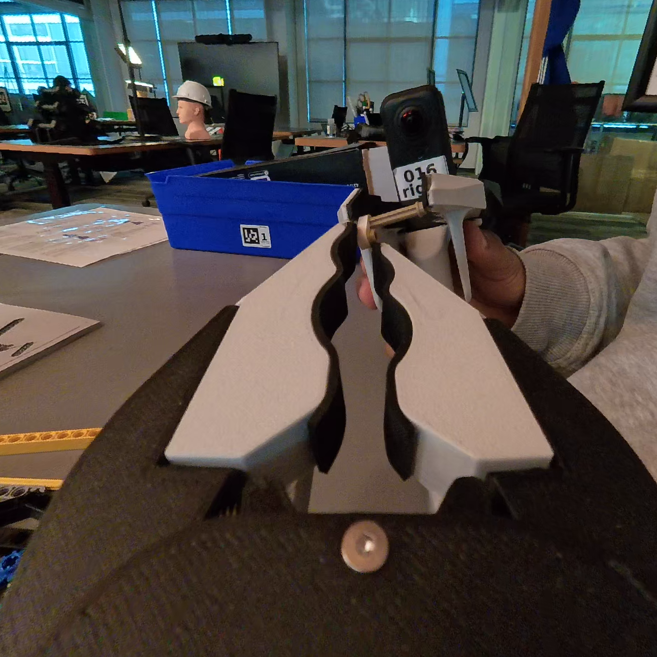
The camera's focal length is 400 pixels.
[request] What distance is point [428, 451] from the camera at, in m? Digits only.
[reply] 0.072
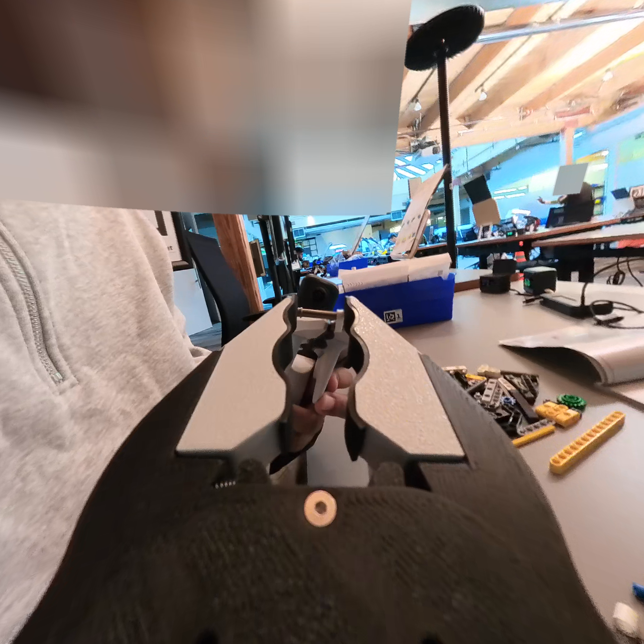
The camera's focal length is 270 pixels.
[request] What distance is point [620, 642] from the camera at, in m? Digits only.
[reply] 0.116
